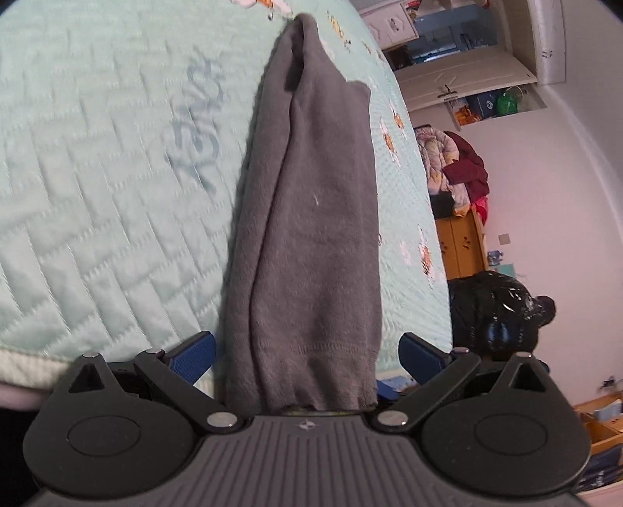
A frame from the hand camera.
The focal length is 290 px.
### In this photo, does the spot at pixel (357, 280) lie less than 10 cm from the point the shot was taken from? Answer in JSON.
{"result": false}

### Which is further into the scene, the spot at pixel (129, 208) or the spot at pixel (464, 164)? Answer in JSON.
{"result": "spot at pixel (464, 164)"}

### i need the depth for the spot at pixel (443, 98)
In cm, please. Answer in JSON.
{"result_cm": 225.5}

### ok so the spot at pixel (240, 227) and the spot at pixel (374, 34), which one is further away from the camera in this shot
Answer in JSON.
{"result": "spot at pixel (374, 34)"}

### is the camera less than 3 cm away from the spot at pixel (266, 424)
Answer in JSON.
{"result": false}

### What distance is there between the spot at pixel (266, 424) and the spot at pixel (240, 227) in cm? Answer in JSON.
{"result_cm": 14.3}

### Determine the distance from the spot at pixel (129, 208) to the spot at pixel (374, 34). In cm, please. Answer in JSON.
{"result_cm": 265.9}

